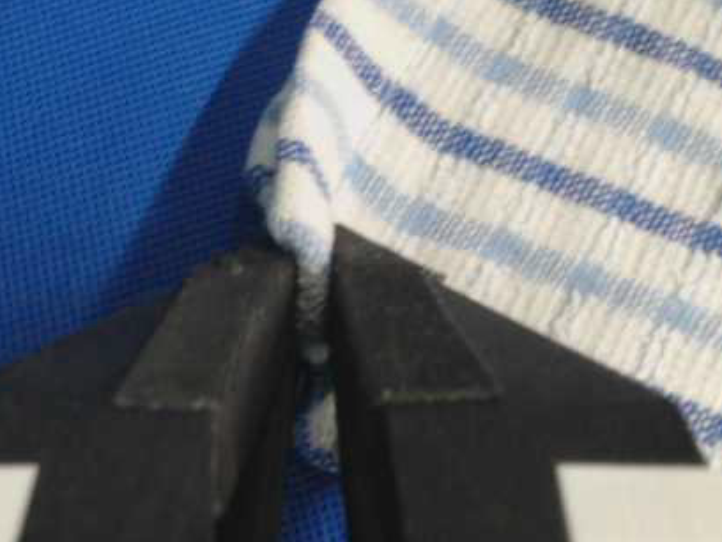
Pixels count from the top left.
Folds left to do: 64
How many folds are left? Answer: 64 folds
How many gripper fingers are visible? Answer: There are two gripper fingers visible.
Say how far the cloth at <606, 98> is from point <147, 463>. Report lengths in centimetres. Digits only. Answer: 11.1
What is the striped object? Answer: A white and blue cloth
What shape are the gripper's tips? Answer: They are angular and taper toward the end.
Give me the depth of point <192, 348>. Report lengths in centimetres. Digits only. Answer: 10.8
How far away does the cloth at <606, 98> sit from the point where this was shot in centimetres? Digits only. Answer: 17.4
